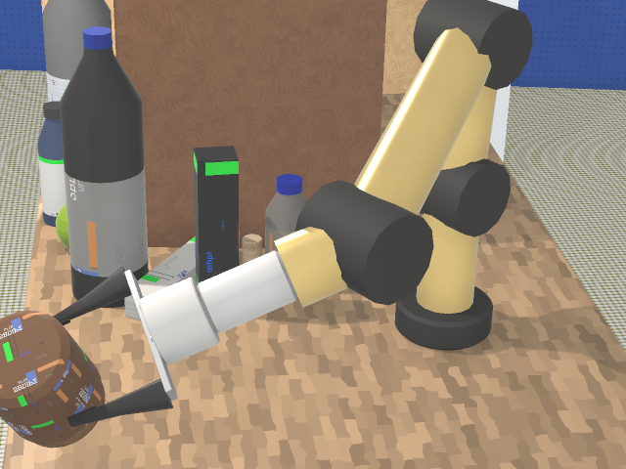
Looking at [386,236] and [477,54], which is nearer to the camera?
[386,236]

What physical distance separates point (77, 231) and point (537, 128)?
3.243 metres

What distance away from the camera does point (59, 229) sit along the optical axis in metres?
1.570

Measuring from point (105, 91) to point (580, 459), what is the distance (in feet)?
2.007

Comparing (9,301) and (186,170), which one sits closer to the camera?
(186,170)

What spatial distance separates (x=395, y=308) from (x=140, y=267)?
0.957ft

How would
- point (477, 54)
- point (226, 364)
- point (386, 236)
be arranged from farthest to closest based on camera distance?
point (226, 364) → point (477, 54) → point (386, 236)

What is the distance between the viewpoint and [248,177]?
157.3cm

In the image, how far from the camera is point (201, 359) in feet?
4.541

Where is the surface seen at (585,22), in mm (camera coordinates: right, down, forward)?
(991, -770, 4752)

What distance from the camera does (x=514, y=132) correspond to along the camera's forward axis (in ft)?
14.630

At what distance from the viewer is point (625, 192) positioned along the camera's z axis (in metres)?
4.031

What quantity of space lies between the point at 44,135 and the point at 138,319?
302mm

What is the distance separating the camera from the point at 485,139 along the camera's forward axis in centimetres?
133.7

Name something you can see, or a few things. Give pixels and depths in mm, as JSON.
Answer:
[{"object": "jar", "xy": [45, 379], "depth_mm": 1049}, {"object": "bottle", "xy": [103, 168], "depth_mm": 1400}]

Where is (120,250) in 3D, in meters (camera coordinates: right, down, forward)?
(-0.213, 0.018, 1.449)

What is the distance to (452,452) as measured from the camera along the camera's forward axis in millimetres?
1244

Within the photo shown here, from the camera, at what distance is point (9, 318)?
3.563ft
